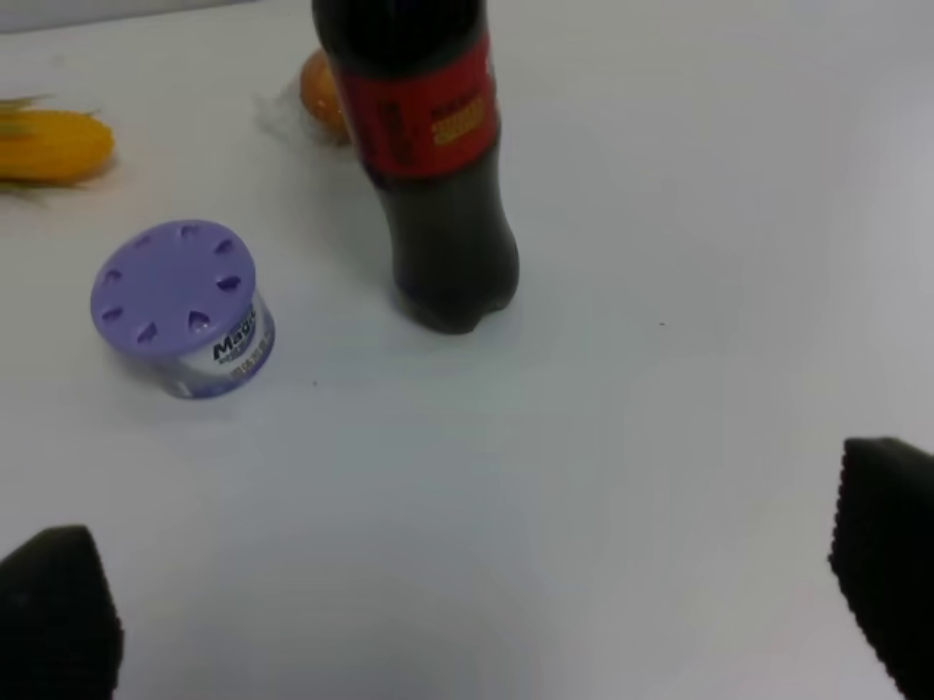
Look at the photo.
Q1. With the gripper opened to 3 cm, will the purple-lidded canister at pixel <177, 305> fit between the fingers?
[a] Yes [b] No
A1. b

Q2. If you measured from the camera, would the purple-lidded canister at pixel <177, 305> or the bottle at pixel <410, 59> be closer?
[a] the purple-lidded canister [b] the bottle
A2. b

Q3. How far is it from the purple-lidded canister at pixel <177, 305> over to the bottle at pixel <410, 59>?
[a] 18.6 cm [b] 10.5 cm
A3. a

